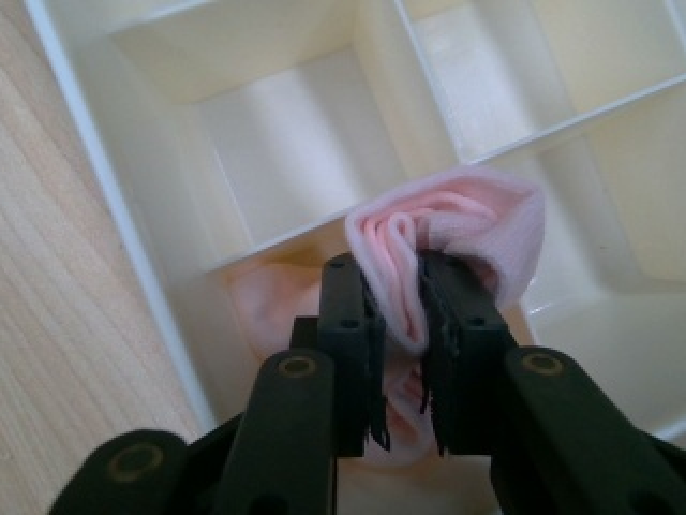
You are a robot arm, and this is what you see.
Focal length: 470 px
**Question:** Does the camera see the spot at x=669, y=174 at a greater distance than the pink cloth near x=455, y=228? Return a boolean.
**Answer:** true

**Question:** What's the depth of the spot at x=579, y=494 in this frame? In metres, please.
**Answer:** Roughly 0.05 m.

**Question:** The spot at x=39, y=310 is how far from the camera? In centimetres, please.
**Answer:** 15 cm from the camera.

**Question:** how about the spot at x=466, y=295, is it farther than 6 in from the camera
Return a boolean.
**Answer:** false

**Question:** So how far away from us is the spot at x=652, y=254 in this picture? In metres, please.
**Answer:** About 0.15 m.

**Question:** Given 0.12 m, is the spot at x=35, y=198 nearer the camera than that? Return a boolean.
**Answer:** false

